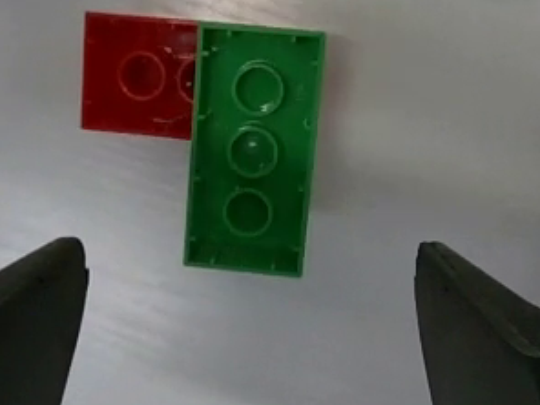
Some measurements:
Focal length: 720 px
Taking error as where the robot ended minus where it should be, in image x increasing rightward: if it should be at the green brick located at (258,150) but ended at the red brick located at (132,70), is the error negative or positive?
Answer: negative
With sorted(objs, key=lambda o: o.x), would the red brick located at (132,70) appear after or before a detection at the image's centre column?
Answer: before
